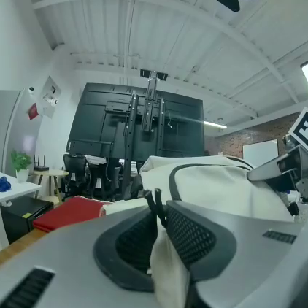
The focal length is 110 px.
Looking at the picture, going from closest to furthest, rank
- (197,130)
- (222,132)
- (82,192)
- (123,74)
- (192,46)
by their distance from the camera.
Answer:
1. (197,130)
2. (192,46)
3. (123,74)
4. (82,192)
5. (222,132)

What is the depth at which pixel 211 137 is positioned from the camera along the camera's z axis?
5107 millimetres

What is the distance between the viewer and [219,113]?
3.63 m

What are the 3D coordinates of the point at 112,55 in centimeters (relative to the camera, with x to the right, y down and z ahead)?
(-87.9, -195.1, 166.7)

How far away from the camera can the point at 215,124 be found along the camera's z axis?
3641mm

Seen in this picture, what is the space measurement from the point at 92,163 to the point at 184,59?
8.437 feet

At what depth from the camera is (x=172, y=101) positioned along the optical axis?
38.51 inches

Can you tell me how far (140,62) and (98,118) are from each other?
6.216 ft

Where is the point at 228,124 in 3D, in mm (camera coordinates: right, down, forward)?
(3462, -1322, 4350)

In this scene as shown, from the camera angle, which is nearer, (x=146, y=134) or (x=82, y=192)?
(x=146, y=134)

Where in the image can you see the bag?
[221,183]

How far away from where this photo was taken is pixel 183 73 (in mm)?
2076

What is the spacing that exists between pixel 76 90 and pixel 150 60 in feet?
6.84

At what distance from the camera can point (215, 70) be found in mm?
1762

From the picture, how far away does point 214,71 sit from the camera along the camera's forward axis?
1.81m

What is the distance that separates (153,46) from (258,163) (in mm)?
3969

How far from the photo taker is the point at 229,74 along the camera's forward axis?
177.2cm

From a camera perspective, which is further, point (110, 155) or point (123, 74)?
point (123, 74)
